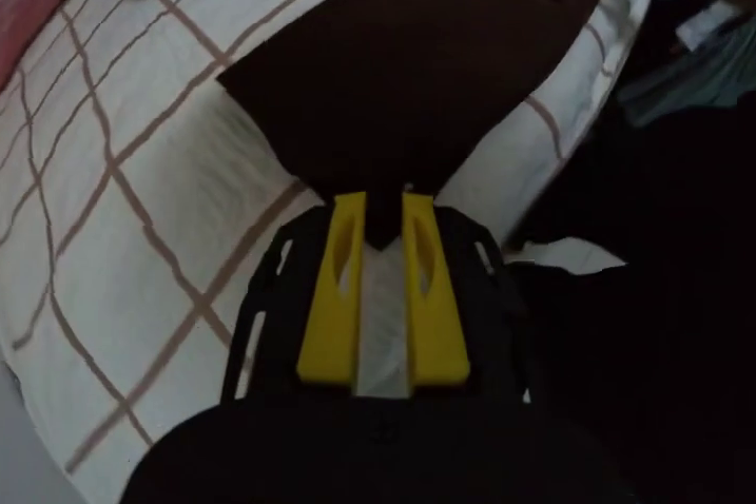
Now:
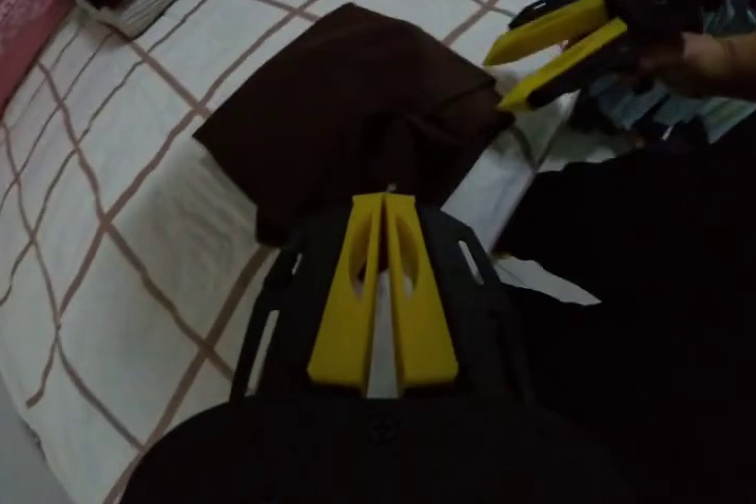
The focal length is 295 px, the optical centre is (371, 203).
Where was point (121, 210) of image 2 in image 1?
[131, 156]
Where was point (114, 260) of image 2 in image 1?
[117, 206]
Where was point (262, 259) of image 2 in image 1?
[274, 215]
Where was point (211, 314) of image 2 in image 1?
[212, 270]
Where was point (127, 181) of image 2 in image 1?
[139, 128]
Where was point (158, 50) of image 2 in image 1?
[185, 1]
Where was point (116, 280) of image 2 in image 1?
[117, 227]
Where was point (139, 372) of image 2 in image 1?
[131, 324]
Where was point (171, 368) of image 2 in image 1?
[164, 323]
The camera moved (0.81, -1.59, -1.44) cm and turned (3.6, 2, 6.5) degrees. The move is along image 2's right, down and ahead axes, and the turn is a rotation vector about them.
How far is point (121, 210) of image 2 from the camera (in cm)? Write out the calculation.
Match in image 1: (131, 156)
Lens distortion: too large to triangulate
Depth: about 33.2 cm
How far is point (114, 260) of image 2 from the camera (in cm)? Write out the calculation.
Match in image 1: (117, 206)
Lens distortion: too large to triangulate
Depth: about 31.1 cm
